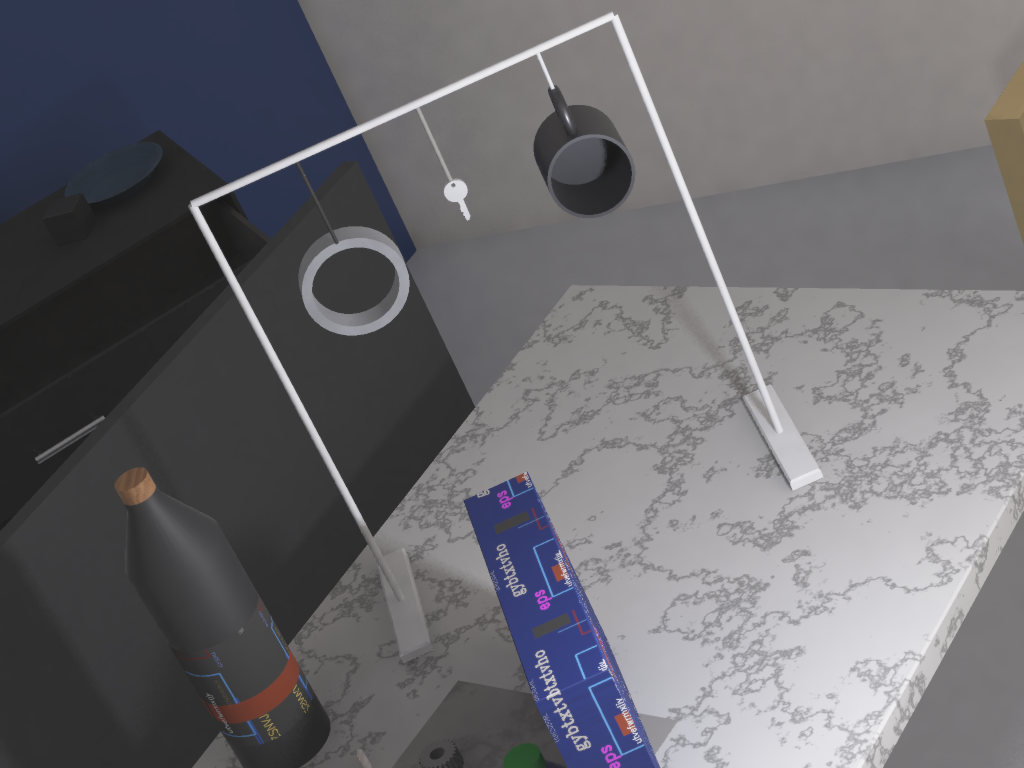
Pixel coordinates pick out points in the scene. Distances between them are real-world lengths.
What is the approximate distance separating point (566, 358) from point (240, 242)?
1198 millimetres

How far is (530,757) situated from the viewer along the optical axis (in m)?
1.825

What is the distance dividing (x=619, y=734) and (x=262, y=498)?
2.854ft

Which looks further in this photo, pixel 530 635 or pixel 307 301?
pixel 307 301

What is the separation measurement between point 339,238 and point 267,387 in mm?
545

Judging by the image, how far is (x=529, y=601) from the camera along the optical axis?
1.850m

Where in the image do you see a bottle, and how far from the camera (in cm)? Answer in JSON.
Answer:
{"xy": [219, 629], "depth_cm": 202.6}

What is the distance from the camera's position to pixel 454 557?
2.279 m

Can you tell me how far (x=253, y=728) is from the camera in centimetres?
208.2

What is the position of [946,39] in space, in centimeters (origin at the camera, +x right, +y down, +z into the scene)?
(74.5, -59.1, 412.1)

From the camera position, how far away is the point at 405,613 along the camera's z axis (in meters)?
2.215

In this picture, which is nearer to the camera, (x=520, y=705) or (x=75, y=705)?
(x=520, y=705)

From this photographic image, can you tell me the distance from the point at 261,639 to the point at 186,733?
0.473m

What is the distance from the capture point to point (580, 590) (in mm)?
1959

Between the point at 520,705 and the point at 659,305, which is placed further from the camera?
the point at 659,305

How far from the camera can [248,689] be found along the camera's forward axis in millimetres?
2060

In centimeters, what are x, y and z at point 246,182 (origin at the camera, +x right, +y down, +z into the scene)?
(-22.1, -16.8, 199.9)

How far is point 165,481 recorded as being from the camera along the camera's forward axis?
8.048 ft
